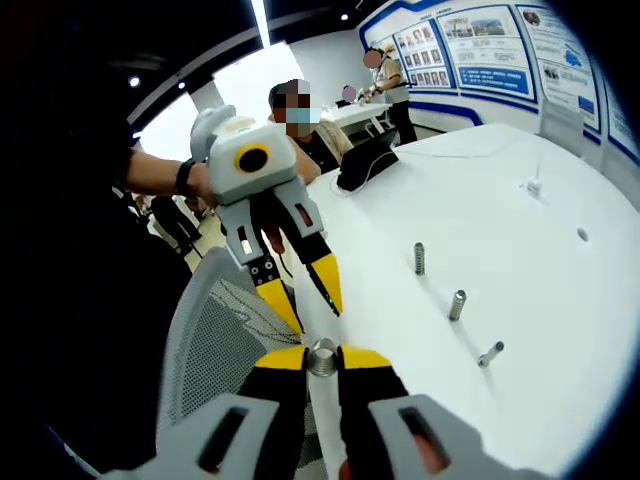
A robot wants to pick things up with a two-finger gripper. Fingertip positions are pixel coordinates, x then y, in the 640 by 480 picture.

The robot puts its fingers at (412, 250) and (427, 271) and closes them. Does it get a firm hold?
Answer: Yes

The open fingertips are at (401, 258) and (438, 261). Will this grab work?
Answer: Yes

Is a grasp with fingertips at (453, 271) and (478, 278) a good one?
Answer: No

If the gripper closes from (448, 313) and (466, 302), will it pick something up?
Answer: Yes

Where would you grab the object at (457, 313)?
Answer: [[443, 303], [470, 310]]

